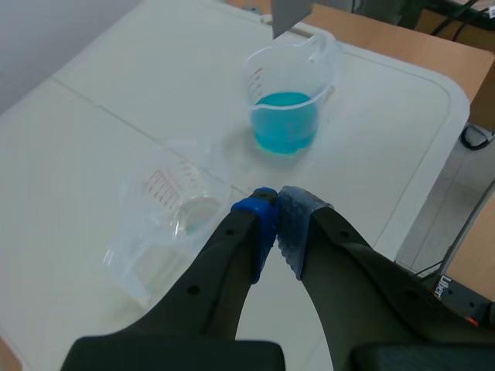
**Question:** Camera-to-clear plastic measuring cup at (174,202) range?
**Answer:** 0.33 m

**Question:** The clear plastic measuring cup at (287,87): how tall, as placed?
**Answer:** 0.08 m

